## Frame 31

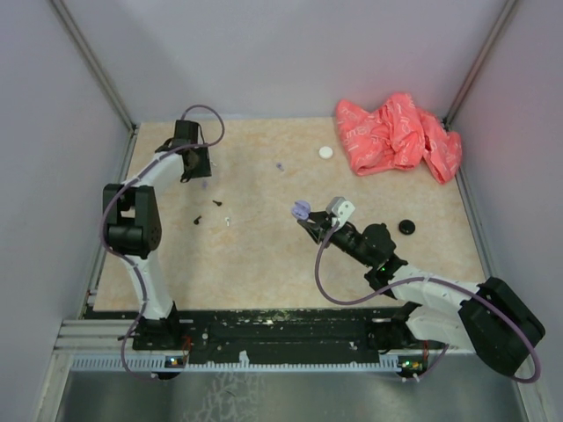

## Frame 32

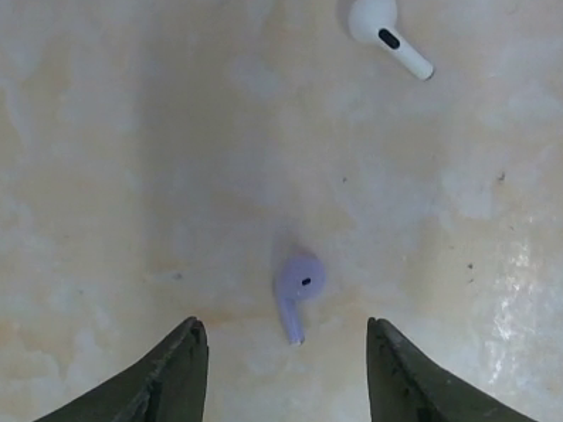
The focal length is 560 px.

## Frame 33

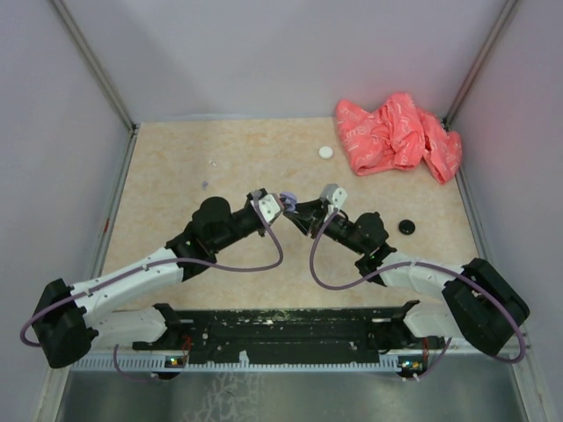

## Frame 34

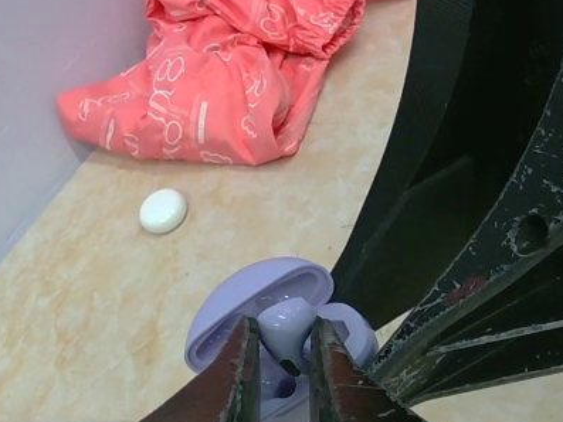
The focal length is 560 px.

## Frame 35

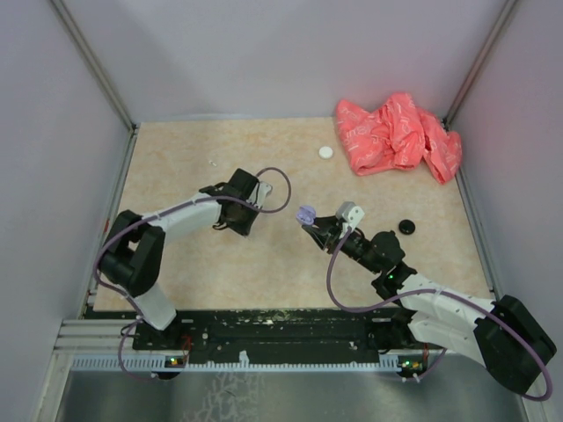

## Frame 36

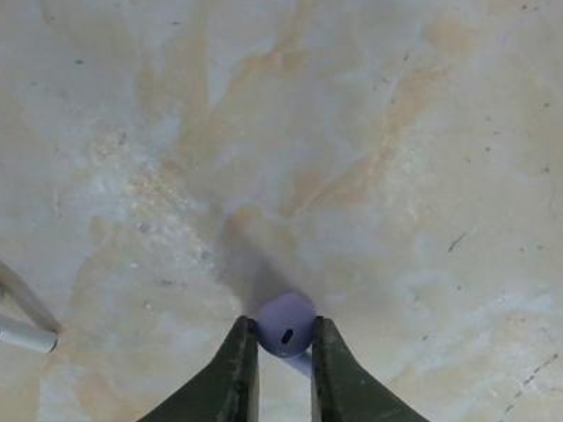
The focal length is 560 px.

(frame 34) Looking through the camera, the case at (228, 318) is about 146 mm away.
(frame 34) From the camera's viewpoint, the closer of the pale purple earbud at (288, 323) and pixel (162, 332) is the pale purple earbud at (288, 323).
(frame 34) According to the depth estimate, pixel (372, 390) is 94 mm from the camera.
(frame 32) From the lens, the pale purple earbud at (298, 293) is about 196 mm away.
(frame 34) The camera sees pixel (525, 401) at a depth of 338 mm.
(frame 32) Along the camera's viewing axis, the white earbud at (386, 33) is 175 mm out.
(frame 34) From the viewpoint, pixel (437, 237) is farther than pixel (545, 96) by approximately 32 mm.
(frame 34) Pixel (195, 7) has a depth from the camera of 605 mm.
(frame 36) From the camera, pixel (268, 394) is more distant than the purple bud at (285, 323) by 23 mm.
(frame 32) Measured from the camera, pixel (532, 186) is 190 mm away.
